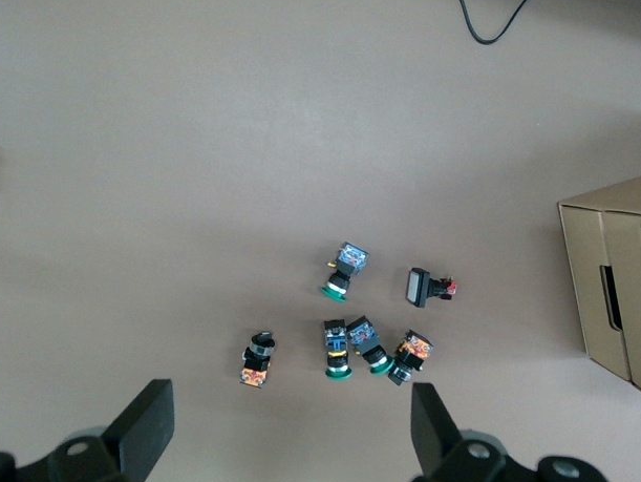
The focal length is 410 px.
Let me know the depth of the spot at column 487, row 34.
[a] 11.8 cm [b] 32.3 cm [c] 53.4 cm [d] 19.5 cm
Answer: [c]
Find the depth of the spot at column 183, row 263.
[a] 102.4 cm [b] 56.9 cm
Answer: [b]
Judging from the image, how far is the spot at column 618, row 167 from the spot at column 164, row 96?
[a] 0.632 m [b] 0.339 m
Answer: [a]
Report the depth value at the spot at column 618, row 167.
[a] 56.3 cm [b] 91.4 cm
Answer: [a]
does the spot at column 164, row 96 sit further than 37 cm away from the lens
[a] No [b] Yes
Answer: [b]
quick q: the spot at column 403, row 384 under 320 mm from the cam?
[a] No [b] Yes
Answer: [a]
